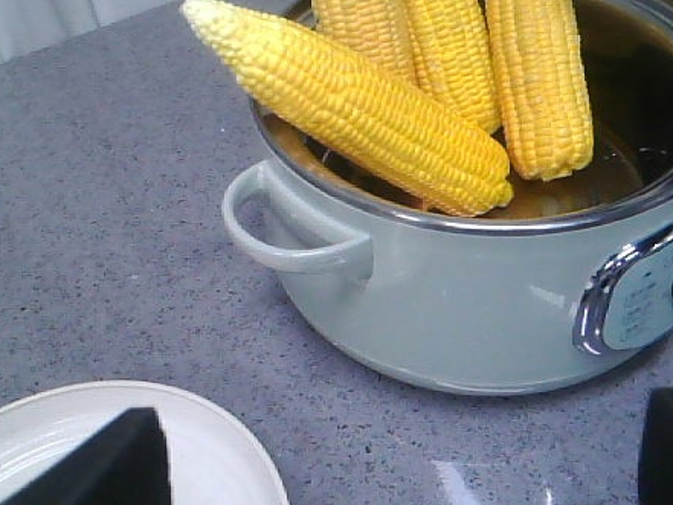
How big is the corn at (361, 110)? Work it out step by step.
Physical size ≈ 18.5 cm
Endpoints: (182, 6), (510, 197)
Size in pixels = √((510 − 182)² + (197 − 6)²) = 380 px
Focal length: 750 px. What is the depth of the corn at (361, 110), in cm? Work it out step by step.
Depth = focal length × physical size ÷ size in pixels = 750 × 18.5 ÷ 380 = 36.5 cm
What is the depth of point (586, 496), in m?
0.362
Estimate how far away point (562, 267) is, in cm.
30.9
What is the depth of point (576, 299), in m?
0.322
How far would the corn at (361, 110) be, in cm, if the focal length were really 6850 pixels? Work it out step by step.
Depth = focal length × physical size ÷ size in pixels = 6850 × 18.5 ÷ 380 = 333.5 cm
